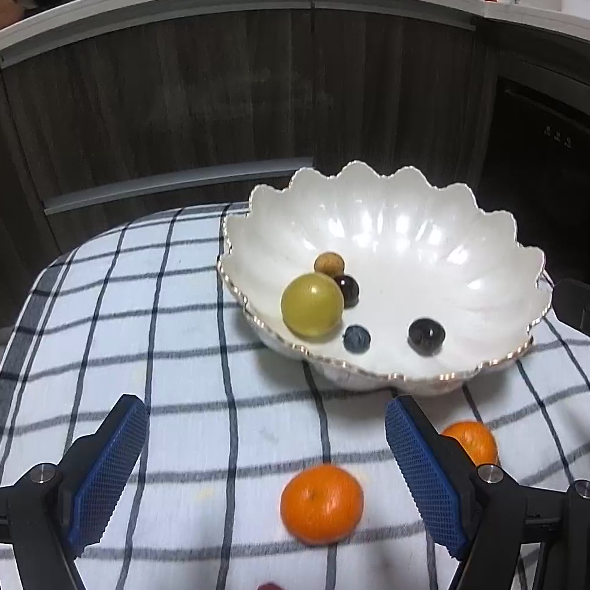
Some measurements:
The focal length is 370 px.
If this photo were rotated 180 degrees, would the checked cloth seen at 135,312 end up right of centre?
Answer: yes
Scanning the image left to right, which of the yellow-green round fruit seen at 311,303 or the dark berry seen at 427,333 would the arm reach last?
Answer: the dark berry
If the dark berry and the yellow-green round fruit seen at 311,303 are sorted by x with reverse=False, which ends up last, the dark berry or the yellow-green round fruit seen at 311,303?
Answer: the dark berry
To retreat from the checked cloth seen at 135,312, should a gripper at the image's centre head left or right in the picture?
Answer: right
